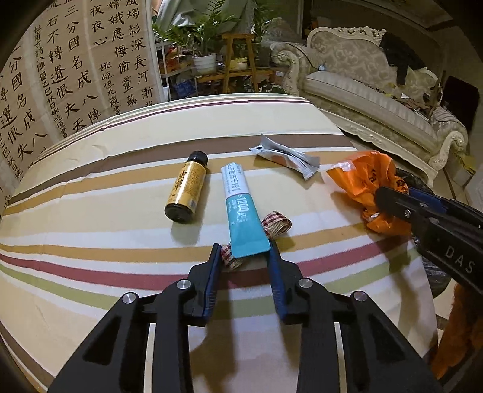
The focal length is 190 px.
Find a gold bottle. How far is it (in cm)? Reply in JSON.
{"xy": [187, 187], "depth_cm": 13.8}
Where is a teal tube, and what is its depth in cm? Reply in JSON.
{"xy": [241, 209], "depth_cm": 12.9}
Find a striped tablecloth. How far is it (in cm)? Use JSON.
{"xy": [121, 187], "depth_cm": 16.8}
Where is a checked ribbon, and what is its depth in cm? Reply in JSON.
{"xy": [276, 225], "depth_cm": 12.5}
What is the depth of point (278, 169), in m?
0.180
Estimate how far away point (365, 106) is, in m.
1.049
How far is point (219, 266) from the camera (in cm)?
10.8
